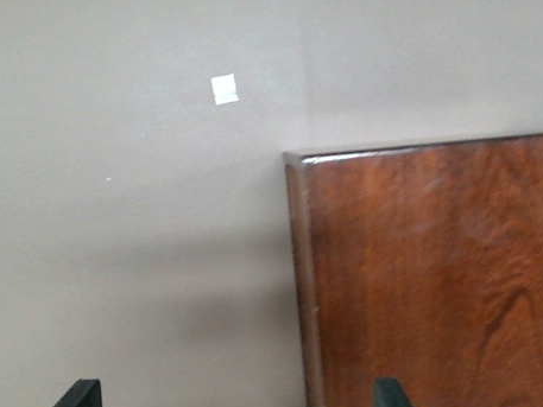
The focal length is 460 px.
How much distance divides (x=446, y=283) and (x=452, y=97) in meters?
0.277

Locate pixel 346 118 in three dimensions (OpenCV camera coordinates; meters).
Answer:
(0.086, -0.097, 0.531)

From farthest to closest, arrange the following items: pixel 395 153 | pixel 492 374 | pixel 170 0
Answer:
pixel 170 0 > pixel 492 374 > pixel 395 153

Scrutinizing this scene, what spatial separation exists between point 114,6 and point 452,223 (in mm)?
412

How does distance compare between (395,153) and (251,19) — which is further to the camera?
(251,19)

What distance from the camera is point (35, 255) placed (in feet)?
1.735

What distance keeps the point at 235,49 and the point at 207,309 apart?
11.86 inches

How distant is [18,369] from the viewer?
1.784 ft

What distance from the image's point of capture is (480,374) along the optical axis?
0.352m

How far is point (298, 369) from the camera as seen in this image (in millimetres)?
561

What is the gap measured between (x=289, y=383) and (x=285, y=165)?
27.0 cm

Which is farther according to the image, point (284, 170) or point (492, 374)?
point (284, 170)

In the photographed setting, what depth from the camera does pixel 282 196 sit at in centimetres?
53.7

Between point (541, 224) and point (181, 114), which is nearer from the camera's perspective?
point (541, 224)

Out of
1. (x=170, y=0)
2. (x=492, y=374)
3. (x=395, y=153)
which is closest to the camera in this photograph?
(x=395, y=153)

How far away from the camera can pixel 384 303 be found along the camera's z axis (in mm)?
340

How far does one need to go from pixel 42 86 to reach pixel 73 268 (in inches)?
8.21

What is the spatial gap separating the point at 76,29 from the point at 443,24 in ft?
1.331

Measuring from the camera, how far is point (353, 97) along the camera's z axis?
529mm

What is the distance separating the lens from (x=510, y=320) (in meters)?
0.348

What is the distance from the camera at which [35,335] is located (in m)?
0.540

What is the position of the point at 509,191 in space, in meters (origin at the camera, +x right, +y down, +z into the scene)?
(0.173, -0.009, 0.336)

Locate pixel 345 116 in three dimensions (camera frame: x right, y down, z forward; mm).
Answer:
(84, -99, 531)
